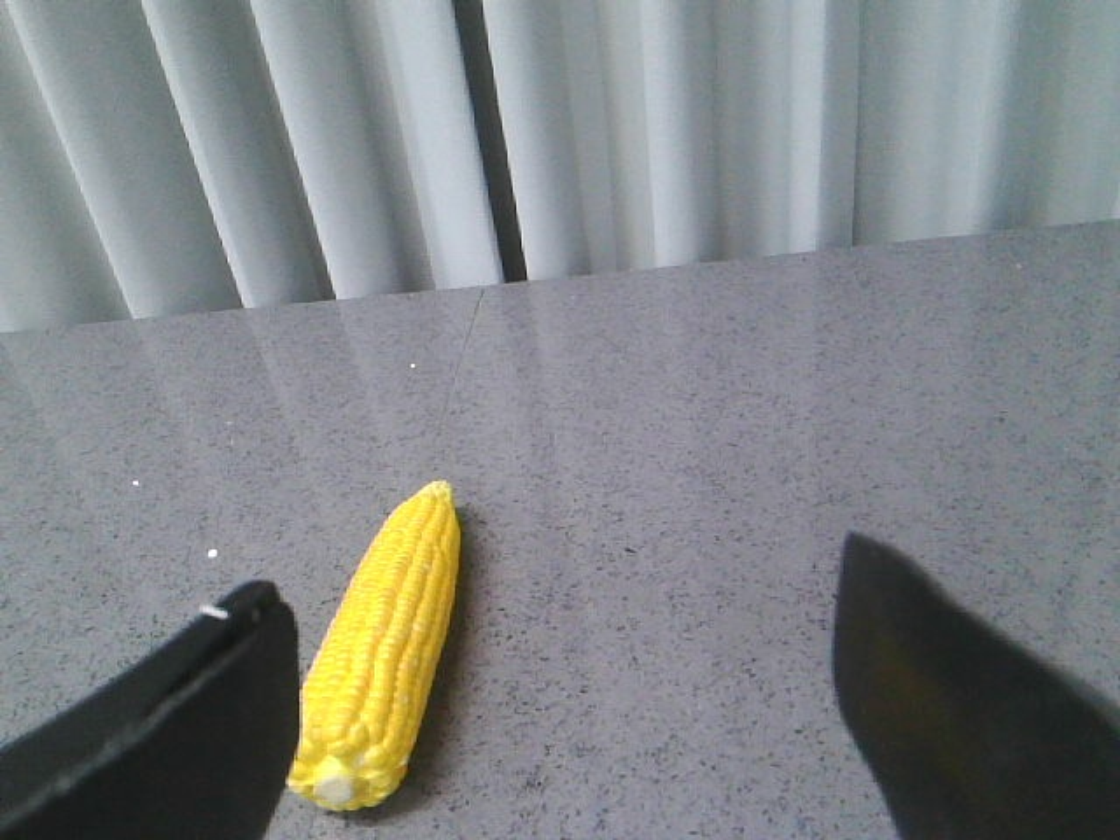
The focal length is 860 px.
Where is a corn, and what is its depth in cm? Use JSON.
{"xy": [368, 686], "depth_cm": 32.4}
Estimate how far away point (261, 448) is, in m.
0.57
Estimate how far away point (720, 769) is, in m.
0.33
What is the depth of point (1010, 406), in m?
0.50
